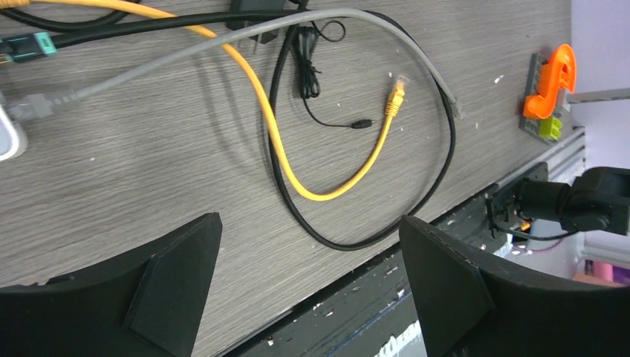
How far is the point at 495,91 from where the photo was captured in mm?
477

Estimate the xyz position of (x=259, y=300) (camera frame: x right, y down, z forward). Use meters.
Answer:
(-0.050, 0.108, 0.287)

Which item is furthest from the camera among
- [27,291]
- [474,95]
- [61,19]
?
[474,95]

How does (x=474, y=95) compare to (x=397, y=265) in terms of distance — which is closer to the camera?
(x=397, y=265)

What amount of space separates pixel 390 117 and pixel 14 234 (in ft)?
1.053

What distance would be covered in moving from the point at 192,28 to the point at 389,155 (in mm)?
235

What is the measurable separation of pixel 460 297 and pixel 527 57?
23.00 inches

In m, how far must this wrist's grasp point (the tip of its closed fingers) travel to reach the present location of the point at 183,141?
0.139

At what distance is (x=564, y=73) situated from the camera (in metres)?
0.543

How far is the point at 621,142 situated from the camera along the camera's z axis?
65.7cm

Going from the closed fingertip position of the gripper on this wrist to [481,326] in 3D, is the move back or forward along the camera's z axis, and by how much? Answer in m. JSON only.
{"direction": "back", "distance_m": 0.072}

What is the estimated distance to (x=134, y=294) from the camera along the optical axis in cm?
7.8

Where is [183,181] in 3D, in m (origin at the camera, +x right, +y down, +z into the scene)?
(-0.100, 0.002, 0.241)

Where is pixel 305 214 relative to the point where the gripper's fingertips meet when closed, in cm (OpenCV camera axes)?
(-0.6, 1.5, 15.7)

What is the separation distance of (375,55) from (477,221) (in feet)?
0.981

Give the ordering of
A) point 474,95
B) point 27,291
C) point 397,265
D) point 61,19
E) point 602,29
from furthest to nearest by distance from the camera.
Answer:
1. point 602,29
2. point 474,95
3. point 397,265
4. point 61,19
5. point 27,291

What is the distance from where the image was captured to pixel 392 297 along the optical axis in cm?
38.5

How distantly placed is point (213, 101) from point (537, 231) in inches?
23.63

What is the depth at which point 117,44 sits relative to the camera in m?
0.210

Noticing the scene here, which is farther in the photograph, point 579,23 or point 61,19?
point 579,23

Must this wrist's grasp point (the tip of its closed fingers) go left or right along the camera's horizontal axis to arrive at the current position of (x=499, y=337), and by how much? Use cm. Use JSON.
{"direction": "right", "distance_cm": 4.3}

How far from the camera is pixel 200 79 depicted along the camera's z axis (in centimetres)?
24.2

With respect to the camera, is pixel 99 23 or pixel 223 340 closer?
pixel 99 23

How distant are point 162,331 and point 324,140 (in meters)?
0.239

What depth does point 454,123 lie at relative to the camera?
0.427 m

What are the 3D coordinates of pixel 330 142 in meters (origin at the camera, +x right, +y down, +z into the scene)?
(0.016, -0.036, 0.315)

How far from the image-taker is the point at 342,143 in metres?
0.324
